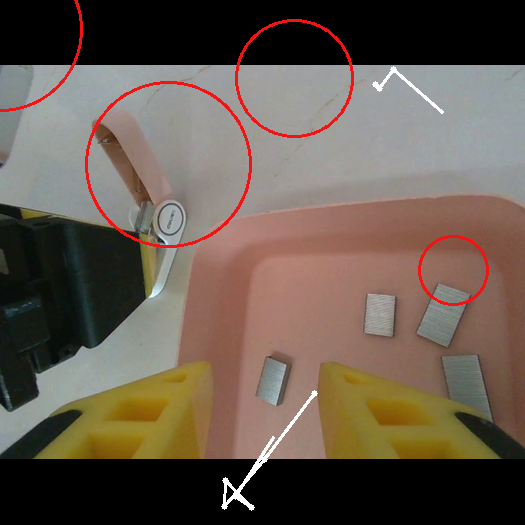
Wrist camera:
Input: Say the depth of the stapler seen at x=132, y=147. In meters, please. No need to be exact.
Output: 0.18 metres
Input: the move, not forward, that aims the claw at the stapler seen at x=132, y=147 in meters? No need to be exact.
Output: Left by 0.08 metres, up by 0.05 metres
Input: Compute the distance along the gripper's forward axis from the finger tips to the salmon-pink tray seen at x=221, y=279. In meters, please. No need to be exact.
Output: 0.07 metres
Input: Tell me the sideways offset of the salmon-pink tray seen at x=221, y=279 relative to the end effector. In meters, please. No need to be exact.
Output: Left by 0.02 metres
